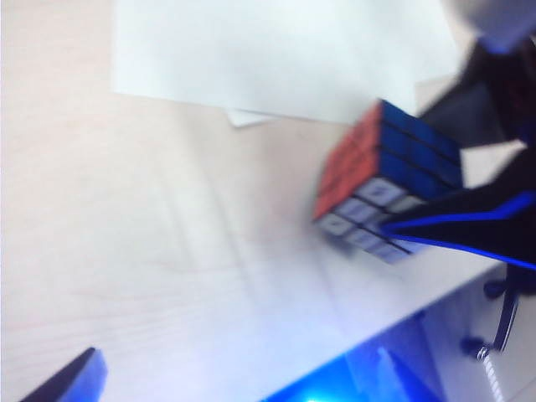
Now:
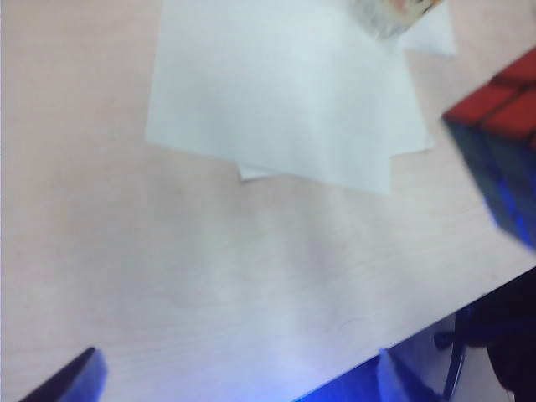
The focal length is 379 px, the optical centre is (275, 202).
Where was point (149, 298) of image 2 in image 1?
[136, 267]
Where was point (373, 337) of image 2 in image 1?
[402, 293]
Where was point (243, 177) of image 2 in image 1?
[235, 124]
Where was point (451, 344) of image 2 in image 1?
[504, 292]
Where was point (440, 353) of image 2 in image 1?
[492, 303]
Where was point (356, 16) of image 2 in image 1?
out of view
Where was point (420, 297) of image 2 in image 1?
hidden
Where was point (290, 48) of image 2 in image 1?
out of view
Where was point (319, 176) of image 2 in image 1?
[326, 115]
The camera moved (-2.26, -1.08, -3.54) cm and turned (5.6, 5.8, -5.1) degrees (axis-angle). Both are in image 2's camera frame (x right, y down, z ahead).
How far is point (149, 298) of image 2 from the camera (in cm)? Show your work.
Match in image 1: (136, 267)
Lens distortion: small
Corrected for the turn = (136, 267) rotated by (-5.6, -5.8, 5.1) degrees = (80, 294)
Disparity in x = 80 - 149 = -69 px
Pixels from centre = 80 - 275 = -195 px
Depth = (focal length * move right - pixels from centre * move ahead) / disparity = (379 * (-2.26) - (-195) * (-3.54)) / (-69) = (-856.54 - 690.3) / (-69) = -1546.84 / (-69) = 22.4 cm
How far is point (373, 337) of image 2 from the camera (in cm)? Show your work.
Match in image 1: (402, 293)
Lens distortion: small
Corrected for the turn = (402, 293) rotated by (-5.6, -5.8, 5.1) degrees = (354, 340)
Disparity in x = 354 - 373 = -19 px
Pixels from centre = 354 - 275 = 79 px
Depth = (focal length * move right - pixels from centre * move ahead) / disparity = (379 * (-2.26) - 79 * (-3.54)) / (-19) = (-856.54 - (-279.66)) / (-19) = -576.88 / (-19) = 30.4 cm
